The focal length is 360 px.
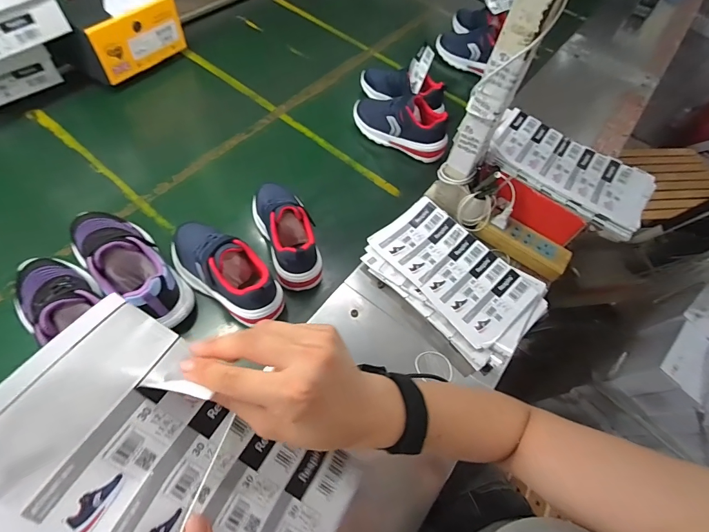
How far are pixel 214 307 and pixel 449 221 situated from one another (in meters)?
0.414

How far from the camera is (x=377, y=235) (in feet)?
1.937

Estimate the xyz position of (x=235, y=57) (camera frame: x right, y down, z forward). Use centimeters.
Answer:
(-29.7, -52.0, 90.3)

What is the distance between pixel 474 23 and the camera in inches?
38.34

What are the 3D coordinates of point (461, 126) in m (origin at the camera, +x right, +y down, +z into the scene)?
(0.159, -0.207, 0.538)

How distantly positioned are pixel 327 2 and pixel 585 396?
1535mm

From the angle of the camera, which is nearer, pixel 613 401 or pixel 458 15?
pixel 613 401

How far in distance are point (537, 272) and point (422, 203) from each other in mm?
226

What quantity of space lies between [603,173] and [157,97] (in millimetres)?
967

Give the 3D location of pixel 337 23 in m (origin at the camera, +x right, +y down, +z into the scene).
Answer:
(-0.062, -0.899, 1.340)

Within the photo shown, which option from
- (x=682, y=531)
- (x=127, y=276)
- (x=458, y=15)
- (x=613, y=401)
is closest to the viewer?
(x=682, y=531)

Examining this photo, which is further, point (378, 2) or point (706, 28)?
point (706, 28)

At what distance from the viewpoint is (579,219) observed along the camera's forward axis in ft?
1.851

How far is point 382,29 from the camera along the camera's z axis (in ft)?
4.119

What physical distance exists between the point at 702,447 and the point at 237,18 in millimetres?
1476

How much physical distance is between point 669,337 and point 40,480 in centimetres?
108.4

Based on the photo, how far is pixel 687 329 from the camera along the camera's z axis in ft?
2.647

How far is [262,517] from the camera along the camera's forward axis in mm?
254

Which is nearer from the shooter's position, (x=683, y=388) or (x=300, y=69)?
(x=683, y=388)

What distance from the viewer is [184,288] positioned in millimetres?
531

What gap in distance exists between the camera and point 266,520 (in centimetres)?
25.4

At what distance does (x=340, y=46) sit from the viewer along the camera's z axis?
95.1cm

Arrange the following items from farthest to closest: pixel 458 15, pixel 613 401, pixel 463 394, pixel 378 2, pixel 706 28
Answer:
1. pixel 706 28
2. pixel 378 2
3. pixel 458 15
4. pixel 613 401
5. pixel 463 394
